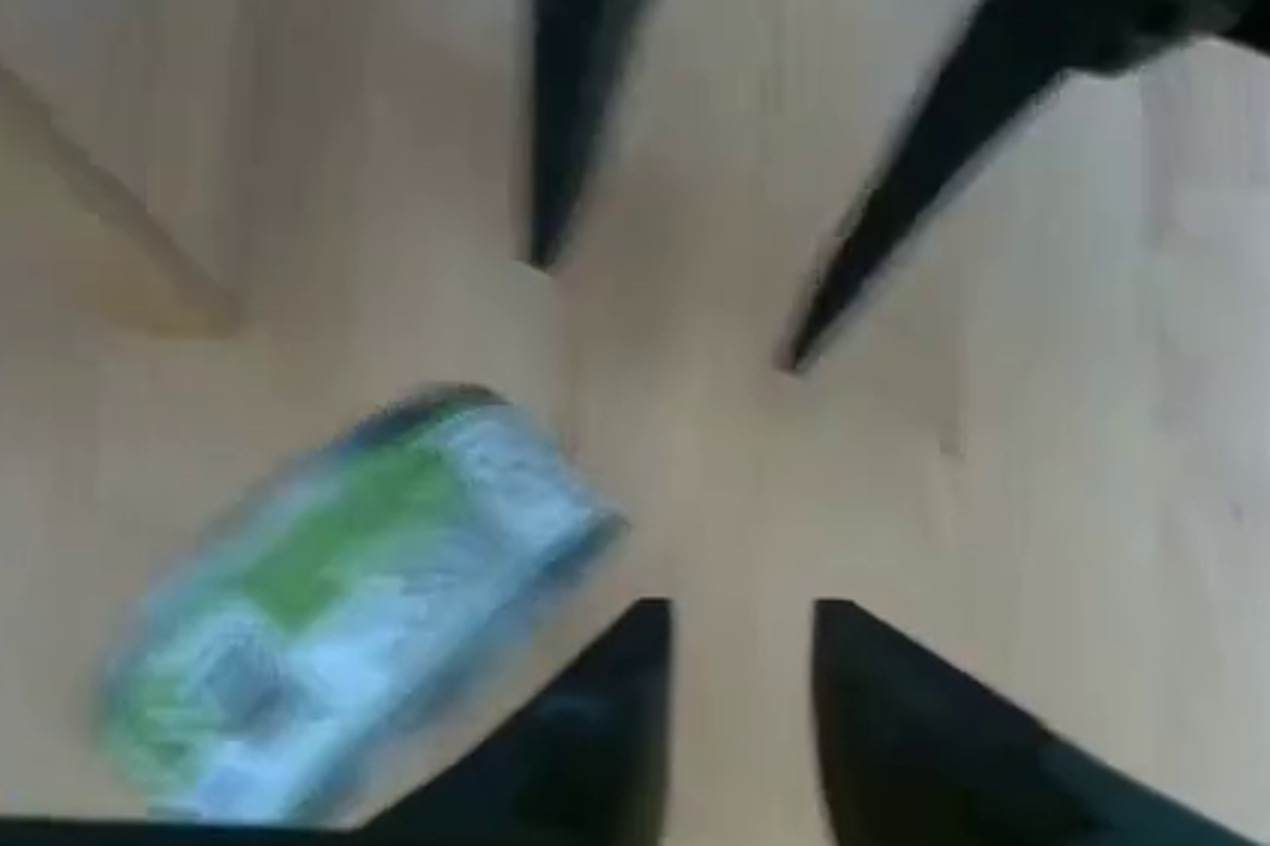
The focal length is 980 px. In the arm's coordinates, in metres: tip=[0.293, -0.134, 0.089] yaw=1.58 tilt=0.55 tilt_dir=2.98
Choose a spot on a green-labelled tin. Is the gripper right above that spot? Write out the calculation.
Green-labelled tin: pixel (391, 565)
Spot straight below the gripper: (641, 656)
Gap right in the image ~ -0.039 m
Gap up in the image ~ 0.009 m
Image right, in the arm's axes = (cos(yaw), sin(yaw)) = (cos(1.58), sin(1.58)) = (-0.009, 1.000)
Image up, in the arm's axes = (-sin(yaw), cos(yaw)) = (-1.000, -0.009)
Move = gap right * image right + gap up * image up = -0.039 * (-0.009, 1.000) + 0.009 * (-1.000, -0.009) = (-0.009, -0.039) m
New position = tip + move = (0.293, -0.134) + (-0.009, -0.039) = (0.284, -0.173) m
Distance to move = sqrt((-0.009)**2 + (-0.039)**2) = 0.040 m
Lined up (within 0.02 m)? 0.040 >= 0.02, so no
